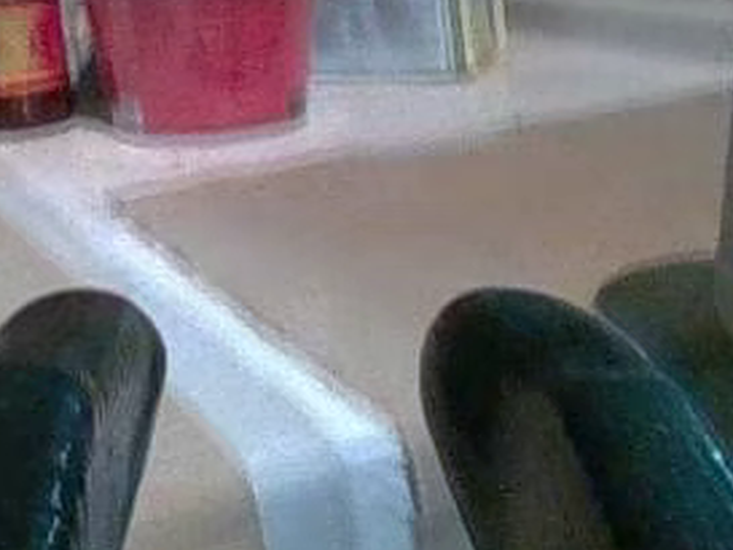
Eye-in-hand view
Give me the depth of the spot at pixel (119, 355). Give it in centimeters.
about 9.2cm

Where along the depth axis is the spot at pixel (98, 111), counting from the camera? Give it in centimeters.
about 58.3cm

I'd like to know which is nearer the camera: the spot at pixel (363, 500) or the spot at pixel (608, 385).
the spot at pixel (608, 385)

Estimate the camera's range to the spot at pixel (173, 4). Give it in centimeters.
about 51.0cm

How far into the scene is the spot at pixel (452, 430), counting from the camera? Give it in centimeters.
about 10.0cm

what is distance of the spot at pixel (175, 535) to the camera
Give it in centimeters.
about 23.3cm

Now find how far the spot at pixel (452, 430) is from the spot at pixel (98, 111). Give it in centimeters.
about 51.7cm

